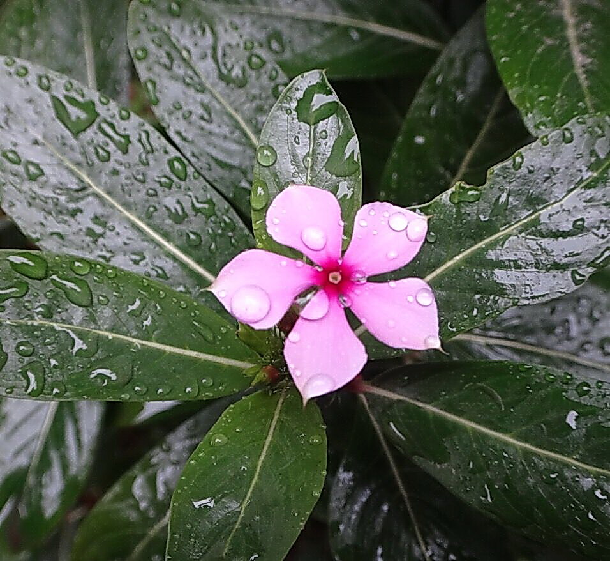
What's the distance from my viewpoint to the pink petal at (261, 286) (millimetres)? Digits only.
180
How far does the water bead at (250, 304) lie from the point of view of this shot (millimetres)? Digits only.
177
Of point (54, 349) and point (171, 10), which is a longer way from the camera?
point (171, 10)
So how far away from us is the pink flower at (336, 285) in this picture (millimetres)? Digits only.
187
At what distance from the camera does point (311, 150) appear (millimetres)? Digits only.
213
